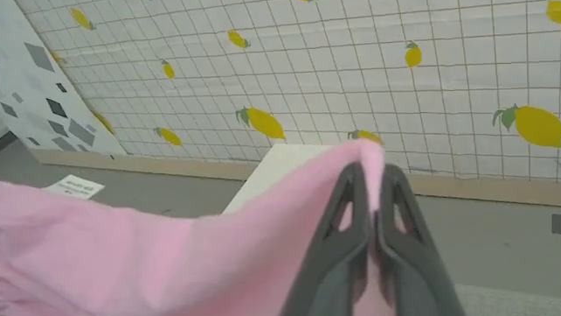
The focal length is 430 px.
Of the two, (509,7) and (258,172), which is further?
(258,172)

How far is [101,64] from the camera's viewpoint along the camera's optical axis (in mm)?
1148

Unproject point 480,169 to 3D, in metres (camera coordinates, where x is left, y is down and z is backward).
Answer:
(-0.391, 0.024, -0.798)

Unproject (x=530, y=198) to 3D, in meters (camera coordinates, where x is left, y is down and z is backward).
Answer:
(-0.488, 0.081, -0.779)

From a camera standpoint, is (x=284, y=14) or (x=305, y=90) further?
(x=305, y=90)

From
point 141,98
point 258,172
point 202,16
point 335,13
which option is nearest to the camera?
point 335,13

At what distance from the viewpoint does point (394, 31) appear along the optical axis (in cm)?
69.7

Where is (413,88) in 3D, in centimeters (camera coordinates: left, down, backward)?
(-24.2, -12.5, -75.3)

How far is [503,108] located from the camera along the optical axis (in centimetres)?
68.8

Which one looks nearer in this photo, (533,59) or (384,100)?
(533,59)

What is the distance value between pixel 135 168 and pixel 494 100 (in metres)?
1.12

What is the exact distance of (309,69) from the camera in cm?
84.2

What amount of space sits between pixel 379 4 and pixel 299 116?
330mm

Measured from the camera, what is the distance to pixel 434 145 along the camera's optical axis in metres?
0.81

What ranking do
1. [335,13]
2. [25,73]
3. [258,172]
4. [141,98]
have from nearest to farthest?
[335,13] < [258,172] < [141,98] < [25,73]

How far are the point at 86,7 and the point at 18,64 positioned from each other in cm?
43.1

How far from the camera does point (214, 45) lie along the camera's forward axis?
0.92m

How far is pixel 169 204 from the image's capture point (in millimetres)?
1262

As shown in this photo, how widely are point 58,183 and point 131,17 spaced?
84.3cm

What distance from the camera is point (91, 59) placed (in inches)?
45.38

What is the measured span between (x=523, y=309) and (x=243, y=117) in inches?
31.02

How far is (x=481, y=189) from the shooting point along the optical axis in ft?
2.71

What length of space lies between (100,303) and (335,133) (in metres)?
0.72
